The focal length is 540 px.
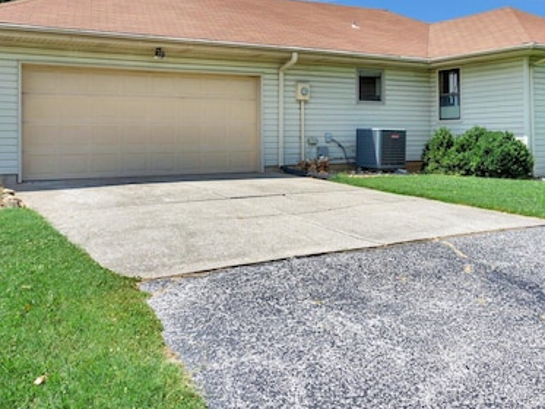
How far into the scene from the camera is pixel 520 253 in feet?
16.1

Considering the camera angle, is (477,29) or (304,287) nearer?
(304,287)

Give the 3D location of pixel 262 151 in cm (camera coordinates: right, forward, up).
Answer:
(-22, 1213, 120)

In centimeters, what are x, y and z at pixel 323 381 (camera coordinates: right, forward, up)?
(26, 276, -90)

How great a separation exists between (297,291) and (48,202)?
209 inches

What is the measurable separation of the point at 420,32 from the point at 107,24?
30.7 feet

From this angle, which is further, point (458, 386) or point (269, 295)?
point (269, 295)

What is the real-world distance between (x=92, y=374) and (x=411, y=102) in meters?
12.3

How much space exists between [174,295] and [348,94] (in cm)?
988

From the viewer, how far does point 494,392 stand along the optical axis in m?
2.63

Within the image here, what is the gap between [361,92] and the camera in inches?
519

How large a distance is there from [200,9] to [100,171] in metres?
4.86

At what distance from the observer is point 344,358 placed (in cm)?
299

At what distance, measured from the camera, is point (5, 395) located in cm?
258

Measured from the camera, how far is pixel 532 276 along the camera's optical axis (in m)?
4.27

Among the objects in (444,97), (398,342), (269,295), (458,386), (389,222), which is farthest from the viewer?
(444,97)

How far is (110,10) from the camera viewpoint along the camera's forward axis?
37.2 feet

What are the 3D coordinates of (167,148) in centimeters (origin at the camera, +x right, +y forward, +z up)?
(-217, 1137, 117)

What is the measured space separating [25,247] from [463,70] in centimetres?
1128

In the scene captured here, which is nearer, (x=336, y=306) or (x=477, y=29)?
(x=336, y=306)

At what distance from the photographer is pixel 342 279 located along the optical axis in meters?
4.24

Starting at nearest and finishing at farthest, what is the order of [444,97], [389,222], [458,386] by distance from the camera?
1. [458,386]
2. [389,222]
3. [444,97]

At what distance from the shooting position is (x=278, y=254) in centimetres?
485
